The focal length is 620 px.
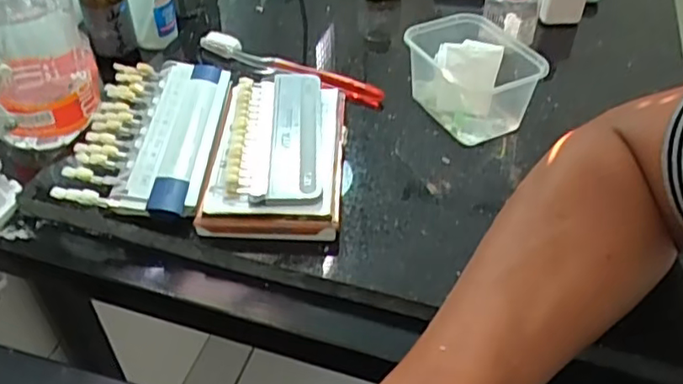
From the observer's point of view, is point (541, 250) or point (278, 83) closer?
point (541, 250)

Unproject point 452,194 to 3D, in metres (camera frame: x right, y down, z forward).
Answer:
(0.081, 0.002, 0.450)

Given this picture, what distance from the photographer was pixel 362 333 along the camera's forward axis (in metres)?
0.419

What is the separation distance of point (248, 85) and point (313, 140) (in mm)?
85

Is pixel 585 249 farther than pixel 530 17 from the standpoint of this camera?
No

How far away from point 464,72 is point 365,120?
3.60 inches

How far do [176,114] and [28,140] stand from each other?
0.127 meters

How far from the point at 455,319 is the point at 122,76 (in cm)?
35.0

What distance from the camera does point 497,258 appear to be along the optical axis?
33.6 cm

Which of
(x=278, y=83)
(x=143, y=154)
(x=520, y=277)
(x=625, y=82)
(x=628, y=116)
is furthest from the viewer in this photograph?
(x=625, y=82)

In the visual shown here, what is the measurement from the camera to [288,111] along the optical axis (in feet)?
1.579

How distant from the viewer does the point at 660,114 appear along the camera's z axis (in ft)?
1.173

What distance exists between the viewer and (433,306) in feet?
1.247

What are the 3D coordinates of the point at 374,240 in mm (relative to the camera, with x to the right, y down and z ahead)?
(22, 33, 418)

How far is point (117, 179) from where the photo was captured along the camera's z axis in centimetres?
43.2

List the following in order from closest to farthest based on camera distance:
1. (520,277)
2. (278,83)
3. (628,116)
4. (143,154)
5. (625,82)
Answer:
(520,277) → (628,116) → (143,154) → (278,83) → (625,82)

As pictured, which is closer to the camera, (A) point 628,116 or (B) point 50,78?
(A) point 628,116

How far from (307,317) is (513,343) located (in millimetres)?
177

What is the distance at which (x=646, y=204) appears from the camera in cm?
34.8

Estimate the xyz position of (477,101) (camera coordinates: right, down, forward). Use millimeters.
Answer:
(105, -70, 478)

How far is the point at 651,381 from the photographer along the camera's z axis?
36.7 centimetres

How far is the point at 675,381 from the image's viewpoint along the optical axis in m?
0.358

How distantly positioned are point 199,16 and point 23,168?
0.889 feet
